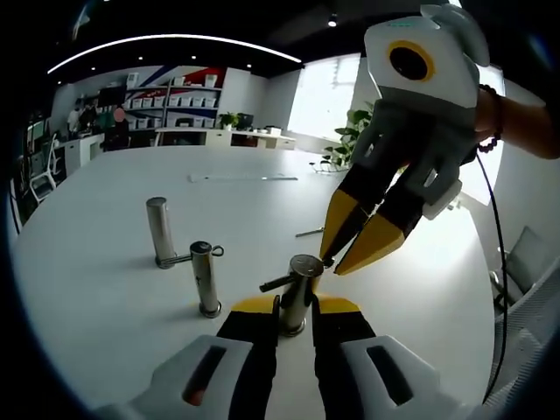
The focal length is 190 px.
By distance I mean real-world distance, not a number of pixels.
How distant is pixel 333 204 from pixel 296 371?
0.385 ft

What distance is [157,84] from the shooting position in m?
2.960

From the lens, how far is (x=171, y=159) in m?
0.496

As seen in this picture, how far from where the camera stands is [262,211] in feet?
0.974

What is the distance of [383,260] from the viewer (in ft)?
0.762

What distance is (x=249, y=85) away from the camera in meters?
4.435

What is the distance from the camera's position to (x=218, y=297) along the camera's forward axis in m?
0.134

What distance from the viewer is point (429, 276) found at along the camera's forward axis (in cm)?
21.0

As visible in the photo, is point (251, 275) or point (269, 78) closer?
point (251, 275)

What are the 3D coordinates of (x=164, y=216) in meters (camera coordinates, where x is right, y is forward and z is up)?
(-0.106, 0.128, -0.003)

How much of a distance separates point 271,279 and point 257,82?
597.8 centimetres

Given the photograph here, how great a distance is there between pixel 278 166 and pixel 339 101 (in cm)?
318.8

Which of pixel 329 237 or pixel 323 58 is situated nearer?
pixel 329 237

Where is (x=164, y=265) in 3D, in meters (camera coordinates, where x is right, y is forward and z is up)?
(-0.122, 0.143, -0.051)

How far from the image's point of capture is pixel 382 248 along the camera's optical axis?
9.3 cm

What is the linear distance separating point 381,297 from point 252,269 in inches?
5.49

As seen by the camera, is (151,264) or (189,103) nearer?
(151,264)

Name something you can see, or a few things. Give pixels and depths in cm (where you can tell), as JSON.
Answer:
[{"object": "thin loose pin", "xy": [308, 231], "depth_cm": 26.7}, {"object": "cotter pin", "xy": [214, 252]}]
